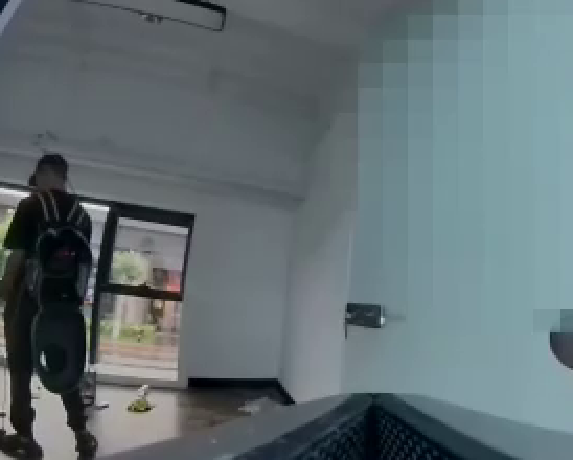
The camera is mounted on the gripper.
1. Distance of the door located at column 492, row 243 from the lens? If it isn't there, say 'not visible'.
I'd say 62 centimetres.
